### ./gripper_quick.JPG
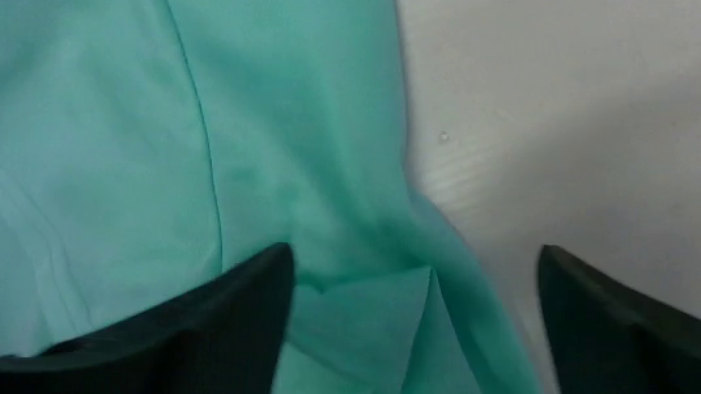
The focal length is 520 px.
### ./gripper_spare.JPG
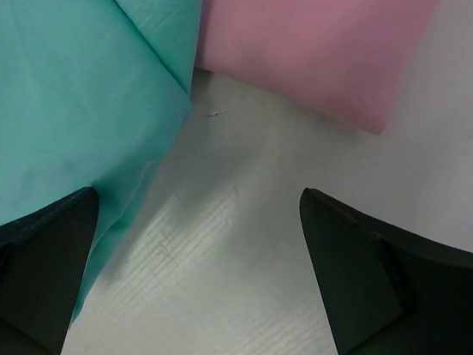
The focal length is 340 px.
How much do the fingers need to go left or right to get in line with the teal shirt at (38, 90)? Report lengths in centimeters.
Left 7.7 cm
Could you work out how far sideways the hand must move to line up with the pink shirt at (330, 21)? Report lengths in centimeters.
Right 6.9 cm
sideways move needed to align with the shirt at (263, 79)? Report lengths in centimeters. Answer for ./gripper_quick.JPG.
Left 5.6 cm
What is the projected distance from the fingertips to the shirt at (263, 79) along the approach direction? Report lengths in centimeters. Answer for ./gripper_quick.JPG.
7.6 cm
